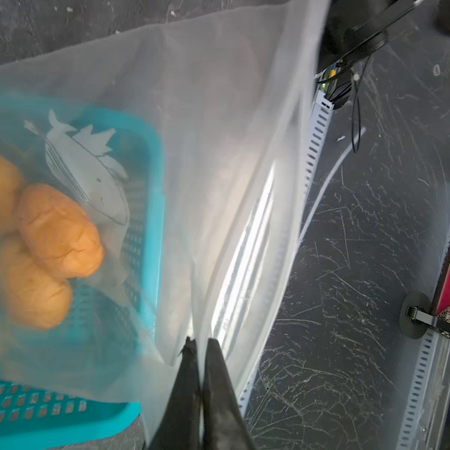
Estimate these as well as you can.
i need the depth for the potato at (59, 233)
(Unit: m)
0.21 meters

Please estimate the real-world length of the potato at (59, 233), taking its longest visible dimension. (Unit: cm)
9 centimeters

